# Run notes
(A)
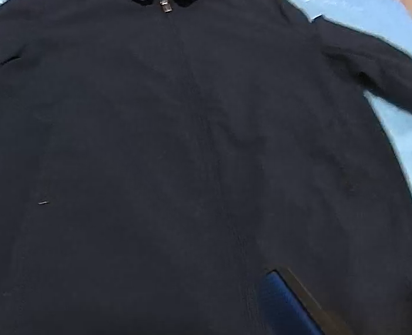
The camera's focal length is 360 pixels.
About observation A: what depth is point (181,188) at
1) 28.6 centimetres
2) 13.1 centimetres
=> 1
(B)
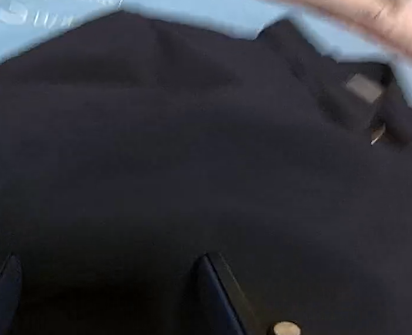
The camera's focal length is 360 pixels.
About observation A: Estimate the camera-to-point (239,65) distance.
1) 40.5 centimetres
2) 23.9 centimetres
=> 1
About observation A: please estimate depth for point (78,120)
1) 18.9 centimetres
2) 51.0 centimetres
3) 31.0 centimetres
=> 3
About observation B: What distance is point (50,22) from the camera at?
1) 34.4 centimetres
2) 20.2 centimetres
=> 2
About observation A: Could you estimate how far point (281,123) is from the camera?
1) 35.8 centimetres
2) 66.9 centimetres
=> 1
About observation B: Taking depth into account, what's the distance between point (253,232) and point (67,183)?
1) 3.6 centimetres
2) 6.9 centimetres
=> 2
